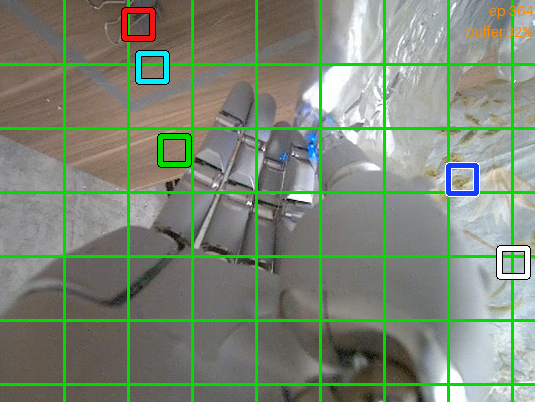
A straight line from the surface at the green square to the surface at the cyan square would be 21 cm long.
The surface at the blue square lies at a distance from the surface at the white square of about 15 cm.
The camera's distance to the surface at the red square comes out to 29 cm.
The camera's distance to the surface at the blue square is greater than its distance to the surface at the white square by 7 cm.
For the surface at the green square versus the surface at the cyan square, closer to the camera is the surface at the cyan square.
